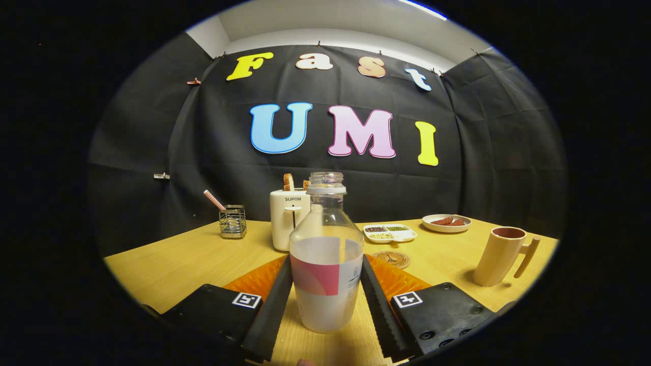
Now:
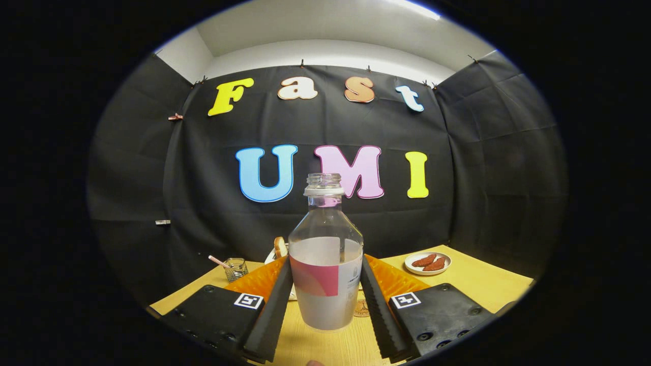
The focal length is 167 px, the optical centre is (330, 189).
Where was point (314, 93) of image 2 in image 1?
[330, 66]
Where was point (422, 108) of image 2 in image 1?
[429, 88]
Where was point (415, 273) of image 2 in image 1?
[435, 230]
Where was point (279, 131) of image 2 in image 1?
[295, 92]
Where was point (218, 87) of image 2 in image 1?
[239, 59]
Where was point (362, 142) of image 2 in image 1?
[374, 106]
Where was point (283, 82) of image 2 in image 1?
[301, 56]
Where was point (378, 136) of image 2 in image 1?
[389, 104]
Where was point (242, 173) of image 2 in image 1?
[254, 126]
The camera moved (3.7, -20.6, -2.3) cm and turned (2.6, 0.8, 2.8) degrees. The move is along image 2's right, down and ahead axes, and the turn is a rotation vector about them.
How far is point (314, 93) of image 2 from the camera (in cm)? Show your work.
In image 1: (330, 66)
Lens distortion: too large to triangulate
Depth by eye ≈ 82.4 cm
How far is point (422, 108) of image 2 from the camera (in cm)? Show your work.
In image 1: (429, 88)
Lens distortion: too large to triangulate
Depth by eye ≈ 96.8 cm
